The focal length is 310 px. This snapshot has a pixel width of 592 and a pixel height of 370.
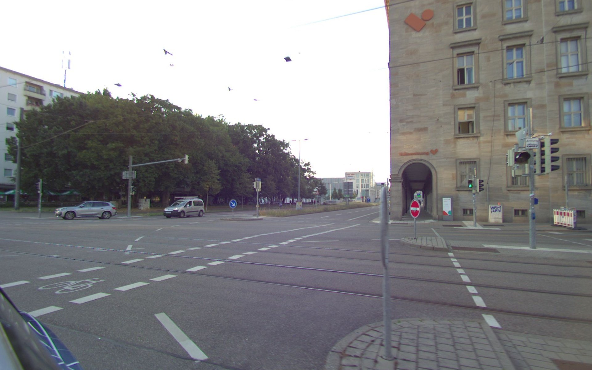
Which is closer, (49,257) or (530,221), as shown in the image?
(49,257)

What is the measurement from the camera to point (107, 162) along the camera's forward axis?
3516cm

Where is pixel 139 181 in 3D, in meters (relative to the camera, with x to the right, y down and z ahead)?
(-20.23, -0.35, 40.98)

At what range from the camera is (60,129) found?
116 ft

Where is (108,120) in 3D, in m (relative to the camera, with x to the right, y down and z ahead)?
(-23.81, -8.00, 39.98)

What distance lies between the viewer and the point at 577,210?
19005 millimetres

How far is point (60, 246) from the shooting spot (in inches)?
410

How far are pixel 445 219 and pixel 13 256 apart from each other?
82.2 ft

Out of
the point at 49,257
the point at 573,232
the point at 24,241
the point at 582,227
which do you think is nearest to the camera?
the point at 49,257

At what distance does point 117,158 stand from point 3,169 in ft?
120

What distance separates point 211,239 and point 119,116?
31.2m

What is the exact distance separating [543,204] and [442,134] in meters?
8.35

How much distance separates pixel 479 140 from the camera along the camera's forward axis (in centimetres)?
2370

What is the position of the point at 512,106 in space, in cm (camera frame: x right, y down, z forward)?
(1703, -583, 2370)

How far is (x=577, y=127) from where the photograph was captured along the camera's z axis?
21.4 m

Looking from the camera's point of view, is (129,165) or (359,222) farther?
(129,165)

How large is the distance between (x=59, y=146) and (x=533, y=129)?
43715 millimetres

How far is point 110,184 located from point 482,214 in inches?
1572

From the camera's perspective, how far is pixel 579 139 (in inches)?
839

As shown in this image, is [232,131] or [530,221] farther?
[232,131]

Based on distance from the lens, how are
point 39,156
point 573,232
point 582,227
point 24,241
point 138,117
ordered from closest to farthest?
point 24,241 → point 573,232 → point 582,227 → point 39,156 → point 138,117

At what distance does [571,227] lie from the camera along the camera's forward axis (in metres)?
18.9

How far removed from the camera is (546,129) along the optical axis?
22.2 m
